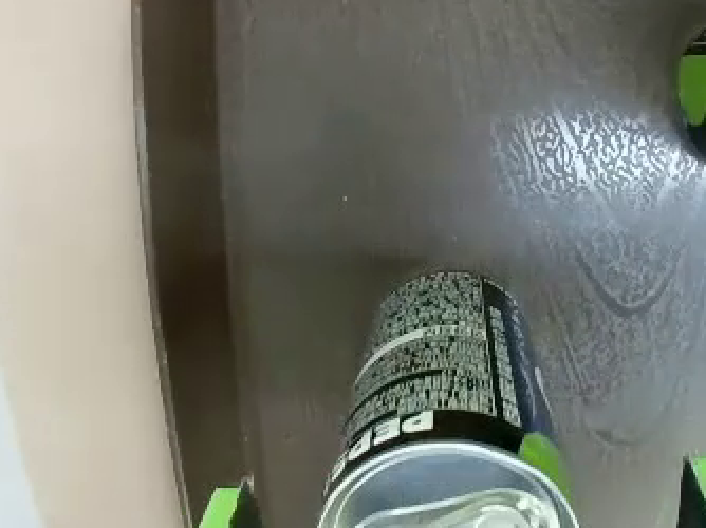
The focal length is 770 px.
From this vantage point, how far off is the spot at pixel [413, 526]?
13.7 cm
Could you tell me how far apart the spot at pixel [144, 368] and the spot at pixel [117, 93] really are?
9.7 cm
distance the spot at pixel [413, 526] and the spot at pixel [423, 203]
12.5 cm
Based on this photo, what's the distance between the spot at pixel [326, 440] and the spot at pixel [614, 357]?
10.4 cm
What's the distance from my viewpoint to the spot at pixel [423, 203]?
24.2 cm
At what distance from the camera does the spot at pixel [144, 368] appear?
27.0 cm
